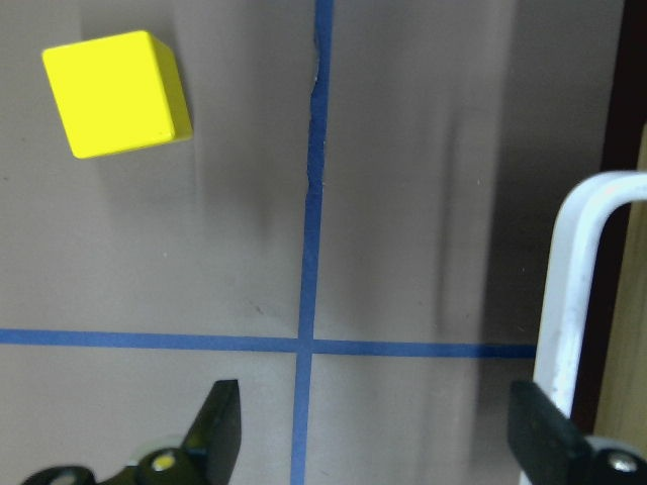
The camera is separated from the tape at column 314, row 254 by 29.1 centimeters.
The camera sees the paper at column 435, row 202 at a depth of 29.1 centimeters.
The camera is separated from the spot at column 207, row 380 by 30.2 centimeters.
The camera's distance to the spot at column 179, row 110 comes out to 24.2 centimeters.
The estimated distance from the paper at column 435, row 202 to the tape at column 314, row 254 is 8.1 centimeters.
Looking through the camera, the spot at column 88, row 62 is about 20.9 centimeters away.
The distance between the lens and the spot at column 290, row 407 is 31.3 centimeters.
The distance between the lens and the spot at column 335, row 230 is 28.9 centimeters.
